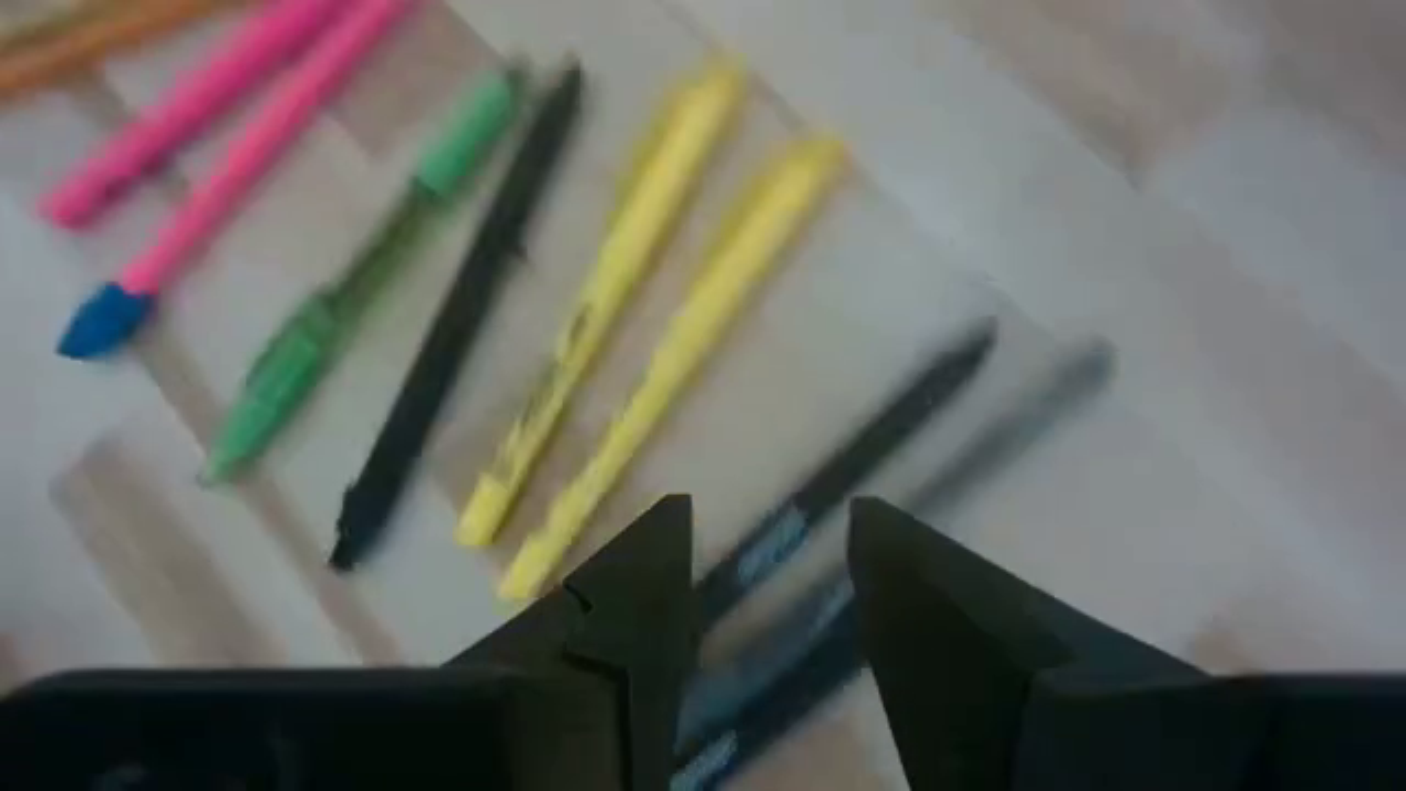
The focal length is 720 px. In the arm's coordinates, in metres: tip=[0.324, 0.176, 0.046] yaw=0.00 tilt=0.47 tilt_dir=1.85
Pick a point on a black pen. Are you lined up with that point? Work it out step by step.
Black pen: at (451, 308)
Spot straight below the gripper: (787, 506)
Offset right in the picture ≈ -0.085 m
Offset up in the picture ≈ 0.049 m
Picture right, in the arm's axes = (cos(yaw), sin(yaw)) = (cos(0.00), sin(0.00)) = (1.000, 0.000)
Picture up, in the arm's axes = (-sin(yaw), cos(yaw)) = (0.000, 1.000)
Move = offset right × picture right + offset up × picture up = -0.085 × (1.000, 0.000) + 0.049 × (0.000, 1.000) = (-0.085, 0.049) m
Goal = tip + move = (0.324, 0.176) + (-0.085, 0.049) = (0.239, 0.225) m
Length of the move = √((-0.085)² + 0.049²) = 0.098 m
Lined up (within 0.02 m)? 0.098 ≥ 0.02, so no
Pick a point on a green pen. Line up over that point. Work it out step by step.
Green pen: at (363, 275)
Spot straight below the gripper: (787, 506)
Offset right in the picture ≈ -0.111 m
Offset up in the picture ≈ 0.059 m
Picture right, in the arm's axes = (cos(yaw), sin(yaw)) = (cos(0.00), sin(0.00)) = (1.000, 0.000)
Picture up, in the arm's axes = (-sin(yaw), cos(yaw)) = (0.000, 1.000)
Move = offset right × picture right + offset up × picture up = -0.111 × (1.000, 0.000) + 0.059 × (0.000, 1.000) = (-0.111, 0.059) m
Goal = tip + move = (0.324, 0.176) + (-0.111, 0.059) = (0.213, 0.235) m
Length of the move = √((-0.111)² + 0.059²) = 0.126 m
Lined up to begin with (within 0.02 m)? 0.126 ≥ 0.02, so no
